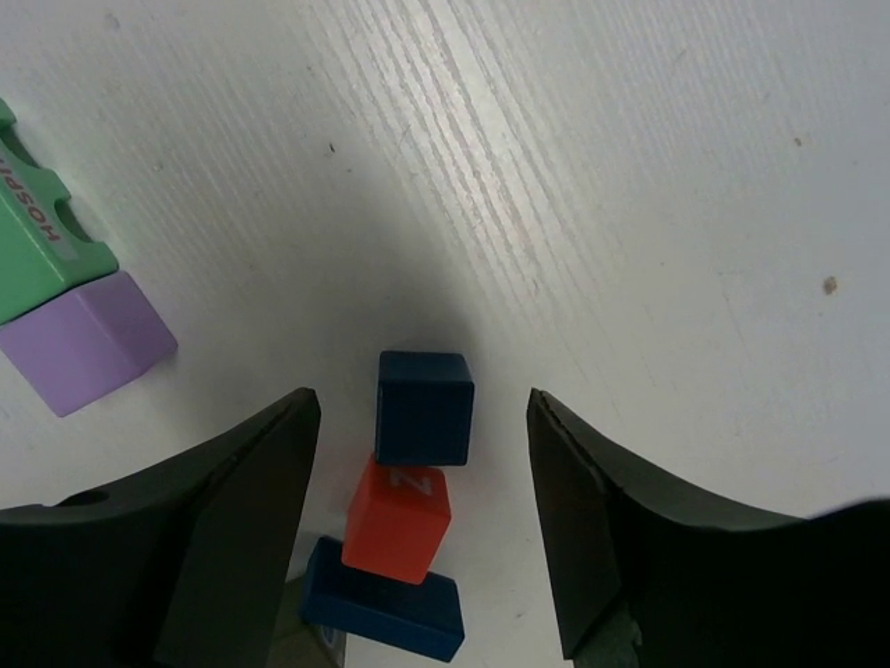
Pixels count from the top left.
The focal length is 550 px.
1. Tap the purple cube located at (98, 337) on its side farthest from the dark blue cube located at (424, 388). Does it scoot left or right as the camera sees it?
right
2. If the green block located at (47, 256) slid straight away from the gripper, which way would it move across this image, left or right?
left
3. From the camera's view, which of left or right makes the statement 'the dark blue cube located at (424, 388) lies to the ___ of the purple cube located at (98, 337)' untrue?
left
